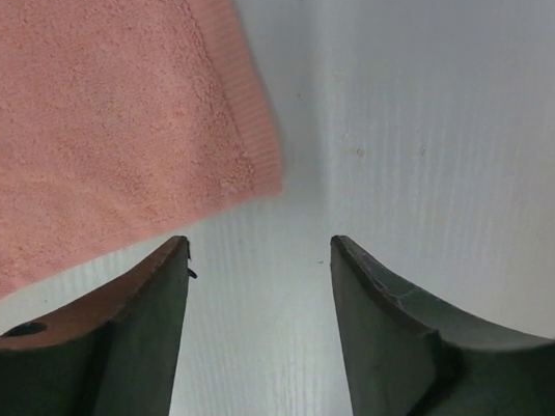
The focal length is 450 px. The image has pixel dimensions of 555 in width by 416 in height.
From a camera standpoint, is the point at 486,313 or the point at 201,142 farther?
the point at 486,313

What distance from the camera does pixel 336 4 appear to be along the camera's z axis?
6.09 inches

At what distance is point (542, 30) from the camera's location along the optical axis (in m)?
0.168

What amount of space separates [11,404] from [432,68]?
16.4 cm

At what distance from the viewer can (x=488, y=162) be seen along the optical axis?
18.6cm

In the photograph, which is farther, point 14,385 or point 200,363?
point 200,363

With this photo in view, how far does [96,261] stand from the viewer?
0.595 ft

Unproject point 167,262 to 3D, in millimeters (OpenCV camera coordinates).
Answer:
(-29, 14, 116)

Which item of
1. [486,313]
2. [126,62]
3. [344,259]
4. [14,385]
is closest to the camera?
[14,385]

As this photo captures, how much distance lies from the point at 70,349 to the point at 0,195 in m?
0.132

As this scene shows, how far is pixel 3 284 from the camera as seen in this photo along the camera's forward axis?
17.9cm

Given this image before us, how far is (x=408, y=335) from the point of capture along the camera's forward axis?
74 millimetres

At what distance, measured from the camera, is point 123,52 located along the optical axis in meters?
0.151

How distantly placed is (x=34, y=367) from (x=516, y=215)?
0.198 metres

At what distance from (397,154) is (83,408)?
147 millimetres

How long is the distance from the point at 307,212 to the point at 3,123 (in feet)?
0.387

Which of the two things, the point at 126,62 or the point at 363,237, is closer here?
the point at 126,62

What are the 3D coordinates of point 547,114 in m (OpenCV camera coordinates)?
(0.108, -0.038, 0.181)

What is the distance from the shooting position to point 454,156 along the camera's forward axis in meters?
0.183

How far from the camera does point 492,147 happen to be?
0.184 meters

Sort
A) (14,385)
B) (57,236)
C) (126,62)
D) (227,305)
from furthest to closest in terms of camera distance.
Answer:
(227,305) > (57,236) > (126,62) > (14,385)

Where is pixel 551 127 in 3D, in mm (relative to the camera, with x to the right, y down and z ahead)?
(111, -33, 184)

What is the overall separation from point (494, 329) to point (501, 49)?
0.131 m
